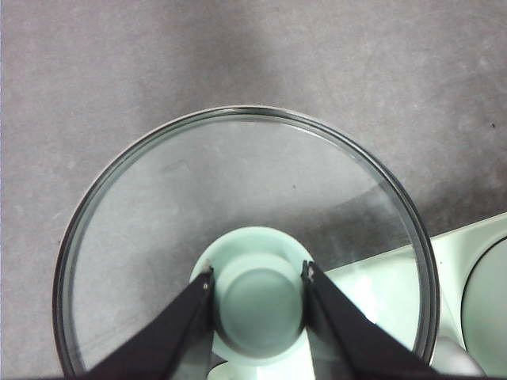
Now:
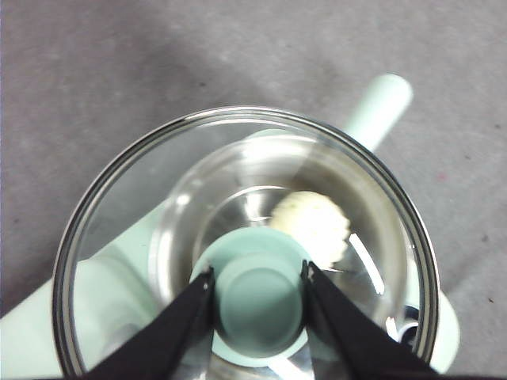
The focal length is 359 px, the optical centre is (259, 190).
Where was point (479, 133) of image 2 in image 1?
out of view
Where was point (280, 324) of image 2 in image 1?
moved
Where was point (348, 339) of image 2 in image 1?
on the gripper
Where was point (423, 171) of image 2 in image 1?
out of view
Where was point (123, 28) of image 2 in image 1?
[436, 48]
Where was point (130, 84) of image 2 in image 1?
[427, 101]
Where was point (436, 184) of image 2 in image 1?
out of view
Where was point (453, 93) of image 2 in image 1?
out of view
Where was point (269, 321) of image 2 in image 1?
moved
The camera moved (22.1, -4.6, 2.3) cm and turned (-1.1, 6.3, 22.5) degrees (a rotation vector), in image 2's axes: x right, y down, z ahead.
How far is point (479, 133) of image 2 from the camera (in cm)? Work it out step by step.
Match in image 1: out of view, so can't triangulate
Estimated depth: about 39.6 cm
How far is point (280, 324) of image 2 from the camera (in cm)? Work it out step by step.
Match in image 1: it moved, so can't triangulate
Estimated depth: about 10.3 cm
